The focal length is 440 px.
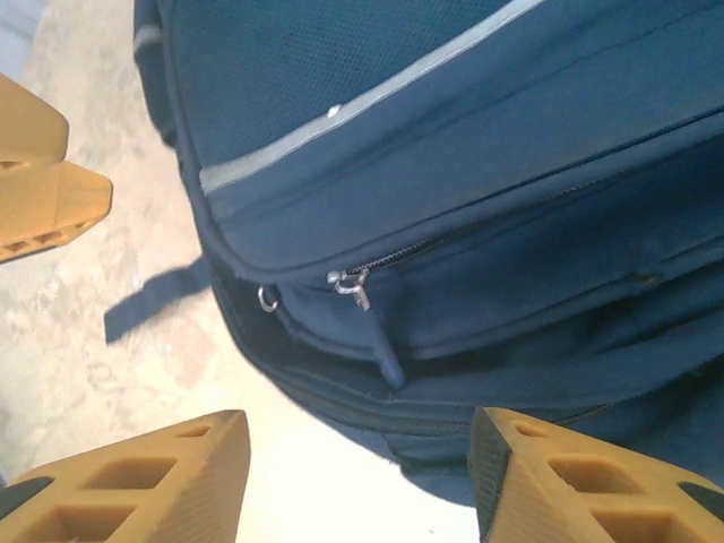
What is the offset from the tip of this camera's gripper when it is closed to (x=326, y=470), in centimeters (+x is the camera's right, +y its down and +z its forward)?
(-2.0, 6.5, 12.8)

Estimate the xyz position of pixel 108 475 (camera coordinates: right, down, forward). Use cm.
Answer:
(-4.0, 3.2, 6.8)

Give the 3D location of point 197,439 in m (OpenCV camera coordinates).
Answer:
(-0.029, 0.030, 0.077)

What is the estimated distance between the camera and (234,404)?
0.845 feet

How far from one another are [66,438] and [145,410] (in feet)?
0.319

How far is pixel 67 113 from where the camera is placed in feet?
1.365

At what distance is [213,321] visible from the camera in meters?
0.278

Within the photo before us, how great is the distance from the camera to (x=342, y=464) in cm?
21.8

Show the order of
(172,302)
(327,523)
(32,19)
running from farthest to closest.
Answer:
(32,19) → (172,302) → (327,523)

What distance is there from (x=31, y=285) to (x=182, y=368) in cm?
22.4

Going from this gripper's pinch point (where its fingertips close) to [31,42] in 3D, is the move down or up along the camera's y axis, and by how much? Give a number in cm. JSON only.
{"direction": "up", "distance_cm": 28.6}

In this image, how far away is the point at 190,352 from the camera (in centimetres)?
28.3

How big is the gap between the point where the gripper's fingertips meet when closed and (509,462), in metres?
0.032

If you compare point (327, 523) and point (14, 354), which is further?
point (14, 354)

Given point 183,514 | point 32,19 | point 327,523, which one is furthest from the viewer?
point 32,19

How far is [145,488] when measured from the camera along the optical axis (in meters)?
0.074

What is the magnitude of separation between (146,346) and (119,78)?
240 mm

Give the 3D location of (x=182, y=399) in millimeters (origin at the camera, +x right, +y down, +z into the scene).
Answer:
(-115, 82, 280)

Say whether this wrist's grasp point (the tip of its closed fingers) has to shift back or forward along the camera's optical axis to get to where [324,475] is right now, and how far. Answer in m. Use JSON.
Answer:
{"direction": "forward", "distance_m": 0.128}

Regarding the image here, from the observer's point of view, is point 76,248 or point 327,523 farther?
point 76,248

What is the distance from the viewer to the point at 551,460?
7.1 centimetres

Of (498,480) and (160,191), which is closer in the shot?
(498,480)

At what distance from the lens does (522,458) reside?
70mm

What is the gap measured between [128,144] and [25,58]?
25.5 cm

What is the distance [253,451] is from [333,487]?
0.178ft

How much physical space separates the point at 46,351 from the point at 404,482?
33.3 centimetres

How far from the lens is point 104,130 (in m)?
0.379
